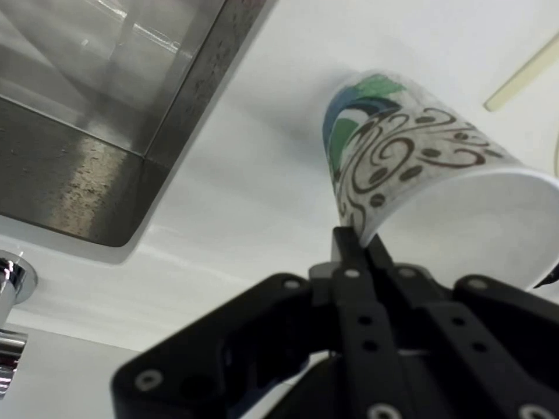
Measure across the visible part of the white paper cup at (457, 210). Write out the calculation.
Actual span ~ 12.6 cm
Edge pixels: (324, 120), (548, 272)
Span in the image = sqrt((548 - 324)**2 + (272 - 120)**2) = 271 px
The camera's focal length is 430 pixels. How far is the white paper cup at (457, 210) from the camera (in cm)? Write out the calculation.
Depth = focal length * actual span / span in the image = 430 * 12.6 / 271 = 20.0 cm
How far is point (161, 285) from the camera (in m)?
0.342
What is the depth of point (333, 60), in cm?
24.2
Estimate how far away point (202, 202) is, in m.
0.295
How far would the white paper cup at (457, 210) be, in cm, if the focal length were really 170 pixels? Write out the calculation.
Depth = focal length * actual span / span in the image = 170 * 12.6 / 271 = 7.9 cm
